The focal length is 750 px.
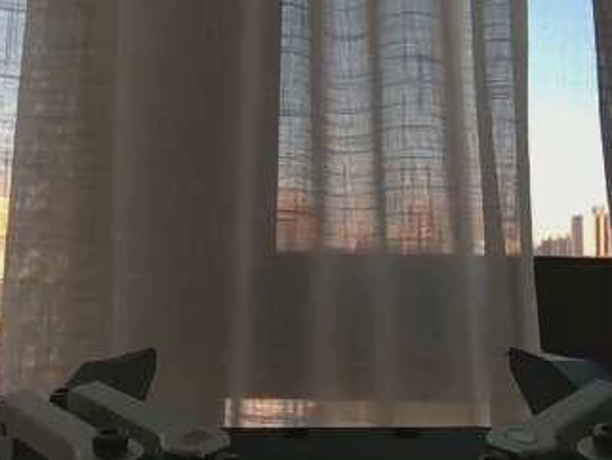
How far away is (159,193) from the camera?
96.5cm

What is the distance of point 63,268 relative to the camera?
953mm

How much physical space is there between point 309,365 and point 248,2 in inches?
18.79

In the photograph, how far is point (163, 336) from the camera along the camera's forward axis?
3.139 ft

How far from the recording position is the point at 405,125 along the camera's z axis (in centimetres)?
95.6

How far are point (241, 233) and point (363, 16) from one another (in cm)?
32.4

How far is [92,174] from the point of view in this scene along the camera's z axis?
960mm

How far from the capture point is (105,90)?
967mm

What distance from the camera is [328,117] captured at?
965 millimetres

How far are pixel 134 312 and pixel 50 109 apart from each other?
0.928ft

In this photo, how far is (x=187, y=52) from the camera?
97.9 centimetres

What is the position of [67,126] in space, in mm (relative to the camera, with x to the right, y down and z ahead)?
(-308, -134, 961)

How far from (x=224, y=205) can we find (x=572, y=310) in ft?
1.459

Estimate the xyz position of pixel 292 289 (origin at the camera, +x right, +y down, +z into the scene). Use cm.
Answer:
(-1.7, 7.3, 95.6)

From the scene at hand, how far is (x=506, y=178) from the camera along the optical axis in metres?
0.941

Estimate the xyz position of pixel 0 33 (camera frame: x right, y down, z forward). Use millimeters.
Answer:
(-398, -256, 959)

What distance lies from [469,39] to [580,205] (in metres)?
0.262

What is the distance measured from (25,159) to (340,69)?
42.1cm
